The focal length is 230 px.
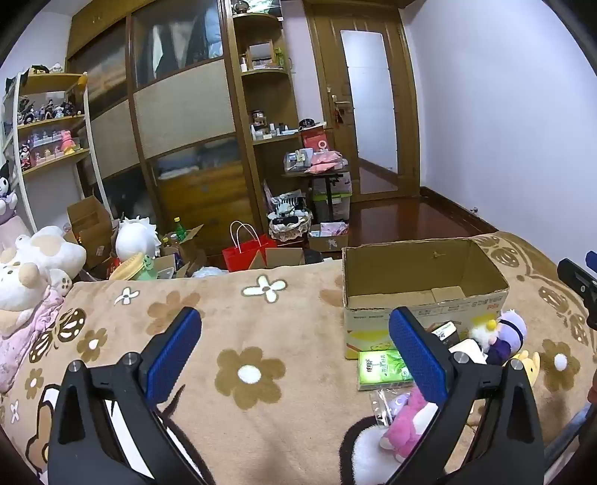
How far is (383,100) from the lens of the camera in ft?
5.30

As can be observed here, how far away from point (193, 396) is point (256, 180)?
1.19 metres

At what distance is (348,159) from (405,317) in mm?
1950

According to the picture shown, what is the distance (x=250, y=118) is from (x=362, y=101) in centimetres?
102.9

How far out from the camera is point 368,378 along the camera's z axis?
237mm

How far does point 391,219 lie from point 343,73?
4.211 feet

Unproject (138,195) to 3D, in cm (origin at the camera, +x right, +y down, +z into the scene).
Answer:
(-112.1, -34.4, 135.9)

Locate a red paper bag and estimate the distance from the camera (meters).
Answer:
(247, 256), 0.925 meters

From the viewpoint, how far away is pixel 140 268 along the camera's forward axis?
28.11 inches

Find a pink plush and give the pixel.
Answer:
(406, 421)

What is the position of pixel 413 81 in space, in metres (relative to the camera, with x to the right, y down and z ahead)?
(1.078, -1.462, 1.470)

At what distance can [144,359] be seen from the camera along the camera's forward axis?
6.2cm

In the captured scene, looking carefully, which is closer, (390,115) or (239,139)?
(239,139)

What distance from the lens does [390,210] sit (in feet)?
5.96

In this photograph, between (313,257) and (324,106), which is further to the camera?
(324,106)

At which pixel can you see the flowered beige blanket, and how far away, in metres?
(261,309), 0.420 metres

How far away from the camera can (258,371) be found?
0.30 meters

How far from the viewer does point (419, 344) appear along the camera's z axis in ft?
0.24

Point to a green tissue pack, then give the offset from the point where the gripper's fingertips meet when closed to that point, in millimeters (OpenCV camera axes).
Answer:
(382, 367), offset (112, 122, 114)

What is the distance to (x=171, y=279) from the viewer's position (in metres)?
0.54

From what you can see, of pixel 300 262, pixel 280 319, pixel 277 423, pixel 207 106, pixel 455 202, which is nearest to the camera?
pixel 277 423

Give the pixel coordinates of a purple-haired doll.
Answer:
(507, 335)

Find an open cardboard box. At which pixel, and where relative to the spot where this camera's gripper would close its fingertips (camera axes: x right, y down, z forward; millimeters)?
[421,276], offset (229, 24, 233)
